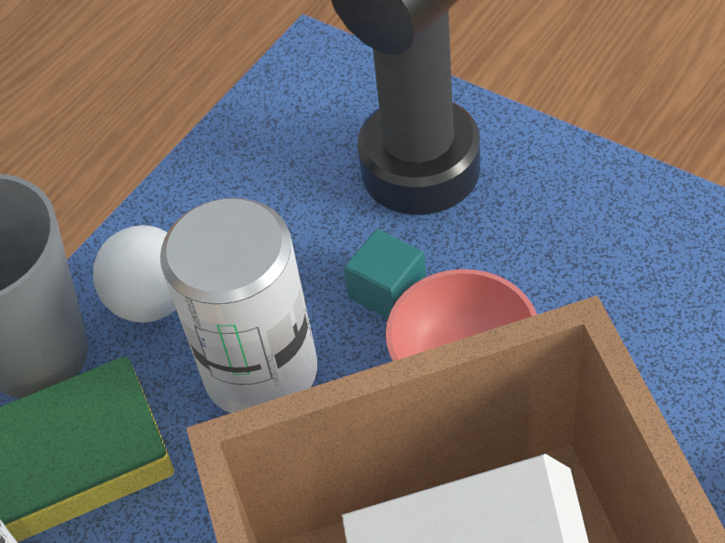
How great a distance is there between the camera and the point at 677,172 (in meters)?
0.78

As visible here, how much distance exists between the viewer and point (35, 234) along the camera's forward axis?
27.61 inches

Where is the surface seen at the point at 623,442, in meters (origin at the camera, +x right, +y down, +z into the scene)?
(0.120, 0.078, 0.576)

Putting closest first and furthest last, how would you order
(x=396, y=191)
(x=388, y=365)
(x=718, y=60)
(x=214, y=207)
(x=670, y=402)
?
(x=388, y=365) → (x=214, y=207) → (x=670, y=402) → (x=396, y=191) → (x=718, y=60)

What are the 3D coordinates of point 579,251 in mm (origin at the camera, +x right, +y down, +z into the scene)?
(130, -12, 753)

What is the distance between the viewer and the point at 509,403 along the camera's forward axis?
2.024 feet

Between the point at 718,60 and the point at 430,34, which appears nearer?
the point at 430,34

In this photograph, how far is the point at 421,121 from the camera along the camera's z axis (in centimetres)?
73.0

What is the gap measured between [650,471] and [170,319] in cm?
31.8

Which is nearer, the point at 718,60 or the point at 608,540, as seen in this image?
the point at 608,540

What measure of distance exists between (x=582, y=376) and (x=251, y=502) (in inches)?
6.79

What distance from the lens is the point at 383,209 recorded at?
2.573 feet

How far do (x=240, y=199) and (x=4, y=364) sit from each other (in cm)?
16.5

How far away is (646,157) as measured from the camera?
79.1cm

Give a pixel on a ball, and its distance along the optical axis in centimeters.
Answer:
(133, 275), 70.7 centimeters

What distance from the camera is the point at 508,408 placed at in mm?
621

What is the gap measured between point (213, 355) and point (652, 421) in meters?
0.23

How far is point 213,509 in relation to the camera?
0.54m
